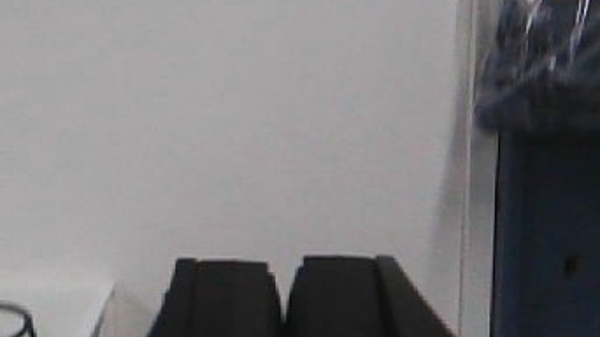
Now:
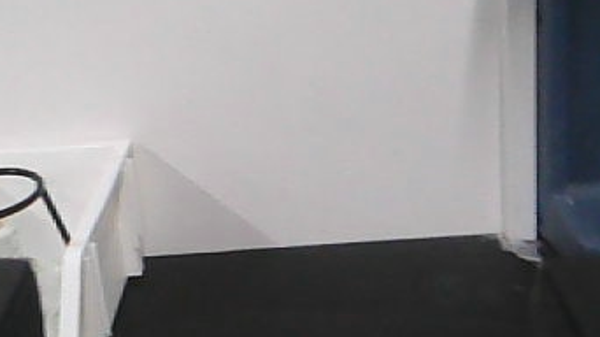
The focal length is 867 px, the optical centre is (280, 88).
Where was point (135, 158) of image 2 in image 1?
[116, 298]
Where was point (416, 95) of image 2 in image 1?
hidden
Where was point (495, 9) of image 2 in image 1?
[459, 192]
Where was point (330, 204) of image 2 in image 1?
out of view
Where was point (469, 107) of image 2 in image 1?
[431, 280]
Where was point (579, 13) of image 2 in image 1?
[533, 203]
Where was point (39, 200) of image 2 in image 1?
out of view
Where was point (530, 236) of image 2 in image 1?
out of view
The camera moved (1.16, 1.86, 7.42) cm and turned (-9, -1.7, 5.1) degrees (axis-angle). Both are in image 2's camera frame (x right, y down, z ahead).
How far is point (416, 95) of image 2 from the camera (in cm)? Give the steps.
In image 1: hidden, so can't triangulate
Depth by eye ≈ 71.2 cm
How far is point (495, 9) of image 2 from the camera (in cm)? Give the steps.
In image 1: (459, 192)
Lens distortion: small
With the camera's turn undone = (459, 192) rotated by (9, 1.7, -5.1) degrees = (488, 38)
Shift in y = 38 - 9 = 29 px
Pixels from centre = 38 - 88 = -50 px
Depth = (focal length · move down - pixels from centre · move ahead) / shift = (867 · 1.86 - (-50) · 7.42) / 29 = (1612.62 - (-371)) / 29 = 1983.62 / 29 = 68.4 cm
